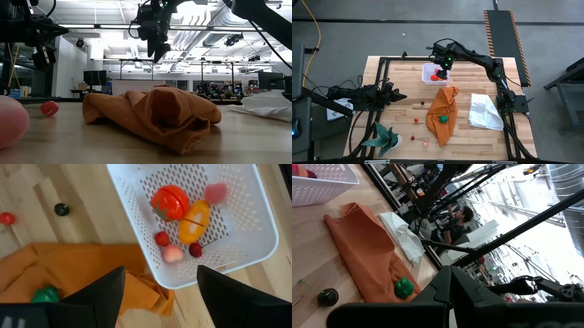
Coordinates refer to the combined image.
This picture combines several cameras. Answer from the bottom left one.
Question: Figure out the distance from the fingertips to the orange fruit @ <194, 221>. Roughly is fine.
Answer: 13 cm

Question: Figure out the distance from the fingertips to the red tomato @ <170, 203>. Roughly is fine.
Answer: 12 cm

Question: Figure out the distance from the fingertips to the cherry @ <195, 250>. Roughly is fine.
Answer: 15 cm

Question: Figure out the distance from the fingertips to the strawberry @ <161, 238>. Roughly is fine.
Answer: 14 cm

